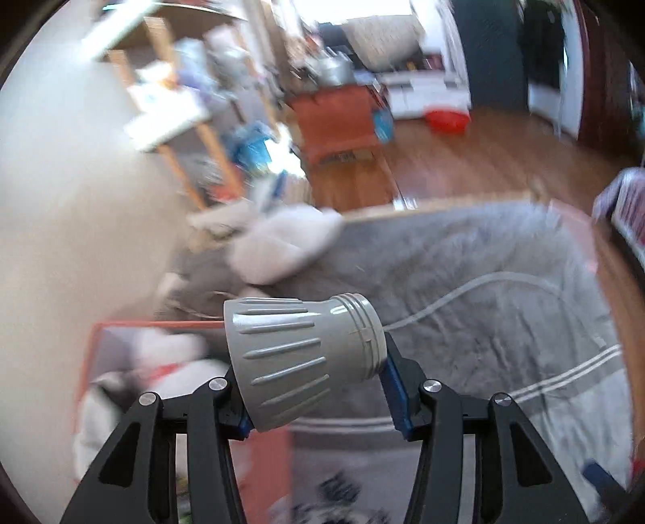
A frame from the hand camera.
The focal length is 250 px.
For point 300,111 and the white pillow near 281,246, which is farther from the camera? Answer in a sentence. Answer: Point 300,111 is farther.
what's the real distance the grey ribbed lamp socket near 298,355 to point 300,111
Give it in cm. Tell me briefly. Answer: approx 133.1 cm
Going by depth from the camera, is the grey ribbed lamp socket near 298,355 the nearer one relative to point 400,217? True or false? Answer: true
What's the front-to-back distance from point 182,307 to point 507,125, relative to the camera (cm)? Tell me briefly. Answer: Close to 95.5 cm.
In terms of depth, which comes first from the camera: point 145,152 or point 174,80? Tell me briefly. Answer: Point 174,80, it seems.
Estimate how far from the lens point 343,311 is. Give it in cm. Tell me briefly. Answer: 10.5 cm from the camera.
